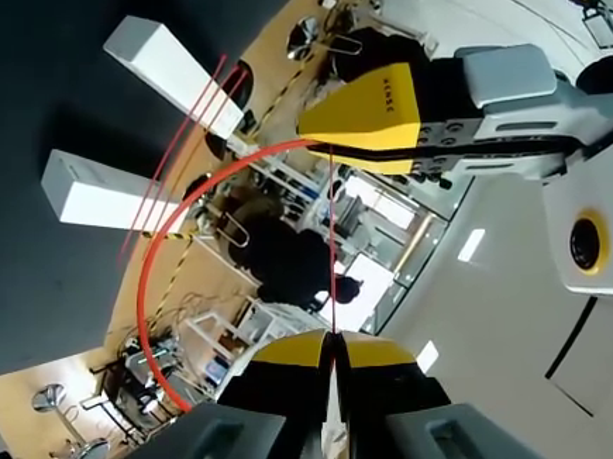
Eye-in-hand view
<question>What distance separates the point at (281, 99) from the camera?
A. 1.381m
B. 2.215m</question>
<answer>B</answer>
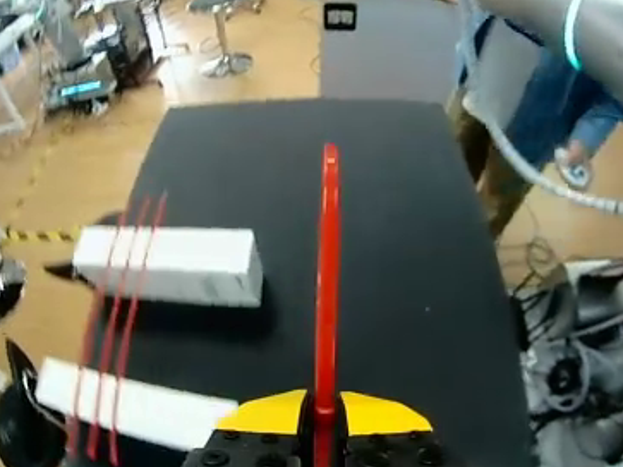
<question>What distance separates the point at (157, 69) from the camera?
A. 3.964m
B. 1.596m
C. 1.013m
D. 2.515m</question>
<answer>D</answer>
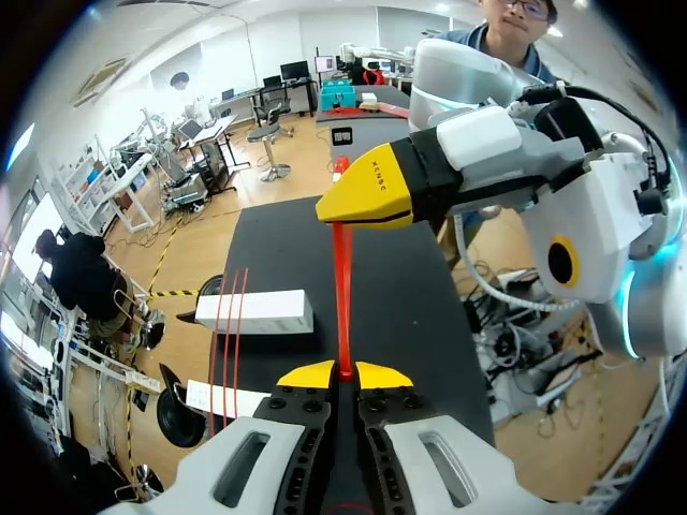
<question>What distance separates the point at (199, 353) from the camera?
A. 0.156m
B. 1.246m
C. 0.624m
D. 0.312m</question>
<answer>B</answer>
